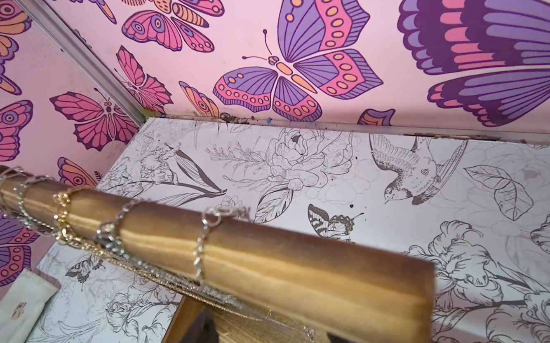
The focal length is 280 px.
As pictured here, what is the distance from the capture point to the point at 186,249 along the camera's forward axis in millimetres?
72

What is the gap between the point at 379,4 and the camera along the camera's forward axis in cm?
28.8

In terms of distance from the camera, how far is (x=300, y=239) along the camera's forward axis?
6.3 cm

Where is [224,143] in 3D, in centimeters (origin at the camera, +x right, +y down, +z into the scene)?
(-9.1, -4.7, 49.9)

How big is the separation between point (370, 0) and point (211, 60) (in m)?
0.27

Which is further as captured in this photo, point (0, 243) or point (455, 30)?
point (0, 243)

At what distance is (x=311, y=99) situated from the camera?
1.420 ft

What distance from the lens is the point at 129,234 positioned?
0.09 m

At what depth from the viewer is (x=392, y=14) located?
0.950 ft

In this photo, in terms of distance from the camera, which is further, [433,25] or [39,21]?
[39,21]

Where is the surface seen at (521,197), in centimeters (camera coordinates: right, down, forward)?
(24.0, 2.4, 27.6)

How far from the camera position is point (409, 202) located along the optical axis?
1.032 ft

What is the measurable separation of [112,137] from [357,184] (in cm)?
61.5

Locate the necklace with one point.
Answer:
(200,244)

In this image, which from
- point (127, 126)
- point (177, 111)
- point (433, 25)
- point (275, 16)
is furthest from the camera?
point (127, 126)

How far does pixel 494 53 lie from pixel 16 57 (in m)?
0.76

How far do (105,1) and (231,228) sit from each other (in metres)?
0.55

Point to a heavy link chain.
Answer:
(6,191)

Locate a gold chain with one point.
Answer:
[66, 208]

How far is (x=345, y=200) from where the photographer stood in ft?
1.13
